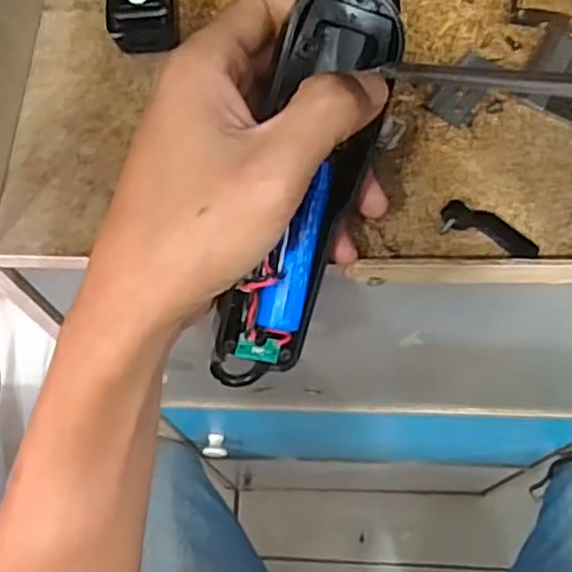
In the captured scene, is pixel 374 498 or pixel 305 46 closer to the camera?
pixel 305 46

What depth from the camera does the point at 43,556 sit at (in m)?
0.282

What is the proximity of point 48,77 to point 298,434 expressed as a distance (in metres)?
0.488

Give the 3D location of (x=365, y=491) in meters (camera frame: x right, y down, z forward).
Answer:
(0.120, 0.310, 1.120)

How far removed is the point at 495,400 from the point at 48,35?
41.7 centimetres

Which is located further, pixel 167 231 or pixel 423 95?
pixel 423 95

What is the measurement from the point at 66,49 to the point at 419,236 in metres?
0.194

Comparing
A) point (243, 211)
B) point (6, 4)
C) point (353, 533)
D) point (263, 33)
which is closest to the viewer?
point (243, 211)

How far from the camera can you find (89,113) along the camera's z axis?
0.344m

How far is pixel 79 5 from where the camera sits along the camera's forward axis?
14.41 inches

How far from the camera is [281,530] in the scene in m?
1.128

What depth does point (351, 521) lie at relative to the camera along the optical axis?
1.120m

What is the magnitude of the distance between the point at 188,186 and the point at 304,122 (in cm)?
4.5

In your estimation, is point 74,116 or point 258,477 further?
point 258,477

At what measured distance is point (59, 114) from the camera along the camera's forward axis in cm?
34.2

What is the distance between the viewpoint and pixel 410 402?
0.570 meters

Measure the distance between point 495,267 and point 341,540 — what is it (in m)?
0.901

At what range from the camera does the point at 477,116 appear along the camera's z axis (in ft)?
1.095

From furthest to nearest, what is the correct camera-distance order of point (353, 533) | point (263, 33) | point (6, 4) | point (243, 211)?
point (353, 533) → point (6, 4) → point (263, 33) → point (243, 211)

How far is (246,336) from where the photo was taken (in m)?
0.293

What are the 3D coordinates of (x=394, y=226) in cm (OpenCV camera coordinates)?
(4.7, -2.6, 31.7)

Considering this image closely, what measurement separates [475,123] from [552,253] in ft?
0.230

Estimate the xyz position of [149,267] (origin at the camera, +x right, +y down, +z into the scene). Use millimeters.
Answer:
(-47, -6, 254)
